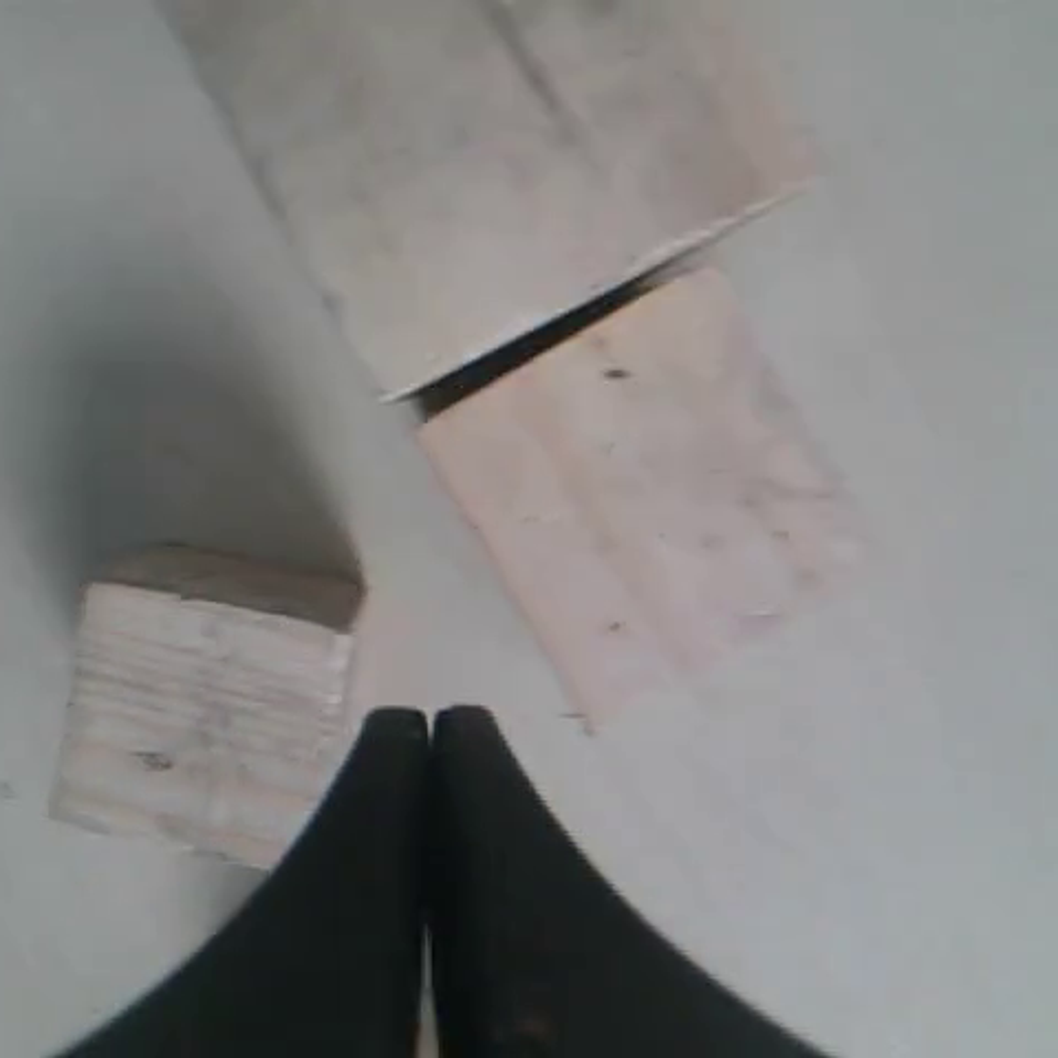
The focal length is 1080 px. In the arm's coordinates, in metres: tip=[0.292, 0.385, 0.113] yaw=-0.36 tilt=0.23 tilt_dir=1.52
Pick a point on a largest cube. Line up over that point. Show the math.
Largest cube: at (472, 155)
Going straight down, the gripper lands at: (451, 546)
Offset right in the image ≈ 0.004 m
Offset up in the image ≈ 0.075 m
Image right, in the arm's axes = (cos(yaw), sin(yaw)) = (cos(-0.36), sin(-0.36)) = (0.936, -0.352)
Image up, in the arm's axes = (-sin(yaw), cos(yaw)) = (0.352, 0.936)
Move = offset right × image right + offset up × image up = 0.004 × (0.936, -0.352) + 0.075 × (0.352, 0.936) = (0.030, 0.069) m
New position = tip + move = (0.292, 0.385) + (0.030, 0.069) = (0.322, 0.454) m
Length of the move = √(0.030² + 0.069²) = 0.075 m
Lined up to begin with (within 0.02 m)? 0.075 ≥ 0.02, so no
